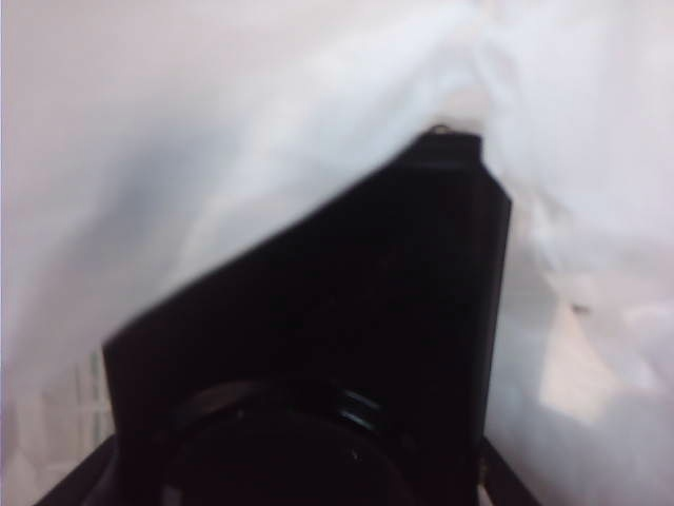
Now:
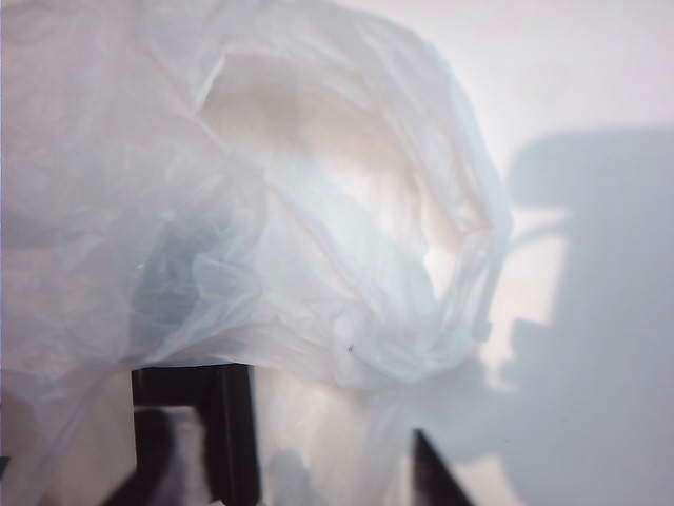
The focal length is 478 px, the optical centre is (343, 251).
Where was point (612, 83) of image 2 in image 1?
out of view
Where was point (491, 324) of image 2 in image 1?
out of view
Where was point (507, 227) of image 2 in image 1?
out of view
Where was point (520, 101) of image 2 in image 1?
out of view
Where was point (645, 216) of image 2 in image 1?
out of view
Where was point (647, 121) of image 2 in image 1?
out of view
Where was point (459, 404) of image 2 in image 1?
out of view
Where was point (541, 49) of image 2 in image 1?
out of view
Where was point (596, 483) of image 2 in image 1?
out of view
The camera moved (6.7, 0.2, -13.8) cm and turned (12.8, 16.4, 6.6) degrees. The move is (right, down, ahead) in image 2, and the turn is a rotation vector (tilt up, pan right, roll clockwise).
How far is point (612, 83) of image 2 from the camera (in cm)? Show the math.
Same point in image 1: out of view, so can't triangulate
Depth ≈ 17.5 cm
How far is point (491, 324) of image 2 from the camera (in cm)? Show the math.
Same point in image 1: out of view, so can't triangulate
Depth ≈ 19.1 cm
